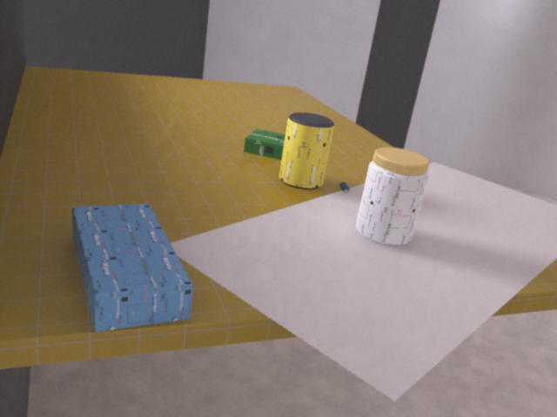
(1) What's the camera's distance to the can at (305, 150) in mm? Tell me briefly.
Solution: About 849 millimetres from the camera.
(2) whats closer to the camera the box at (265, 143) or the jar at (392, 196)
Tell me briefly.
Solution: The jar is in front.
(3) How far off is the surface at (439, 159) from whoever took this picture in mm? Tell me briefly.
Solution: Roughly 3789 millimetres.
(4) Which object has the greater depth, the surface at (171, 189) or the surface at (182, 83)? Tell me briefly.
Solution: The surface at (182, 83) sits farther back.
